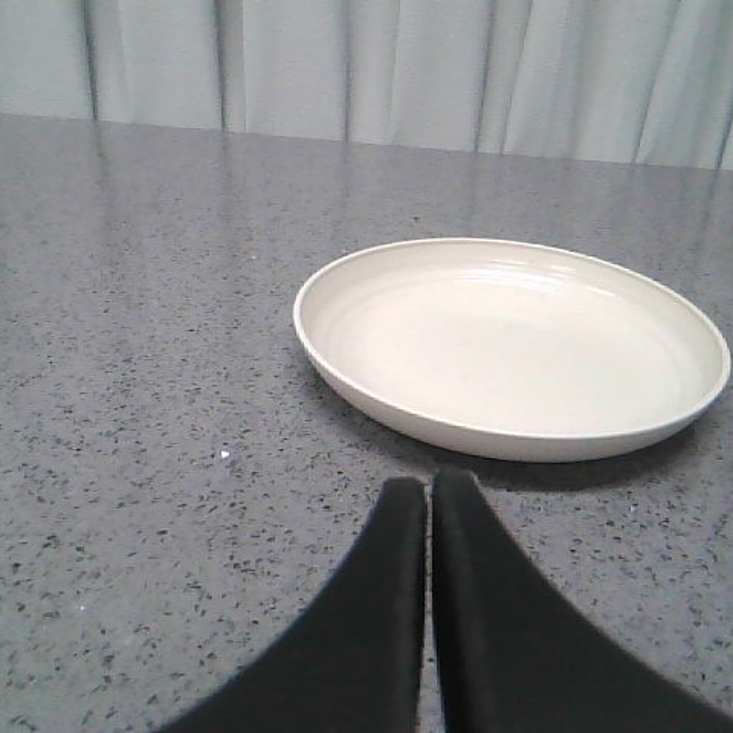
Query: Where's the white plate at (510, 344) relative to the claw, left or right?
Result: I'd say right.
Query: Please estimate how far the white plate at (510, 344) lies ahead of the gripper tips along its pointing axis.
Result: About 241 mm along the axis.
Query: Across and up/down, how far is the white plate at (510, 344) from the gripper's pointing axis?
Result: Move the gripper 47 mm to the right and 69 mm down.
